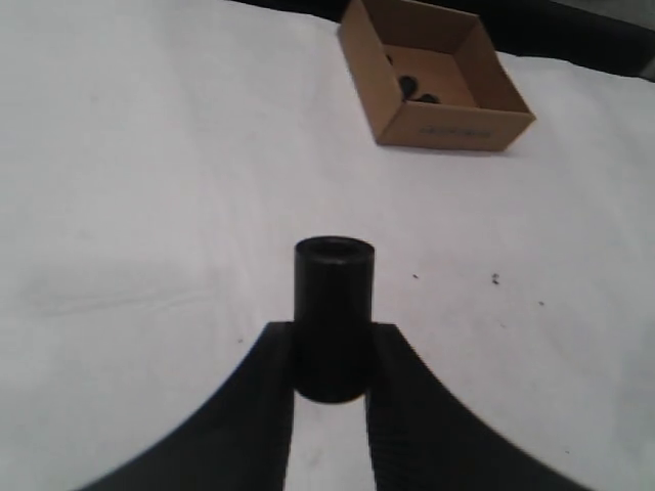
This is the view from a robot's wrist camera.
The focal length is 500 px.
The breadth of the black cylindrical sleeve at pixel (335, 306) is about 0.7 inches.
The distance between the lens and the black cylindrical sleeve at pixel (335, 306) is 4.3 inches.
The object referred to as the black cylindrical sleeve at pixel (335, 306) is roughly 1.5 inches long.
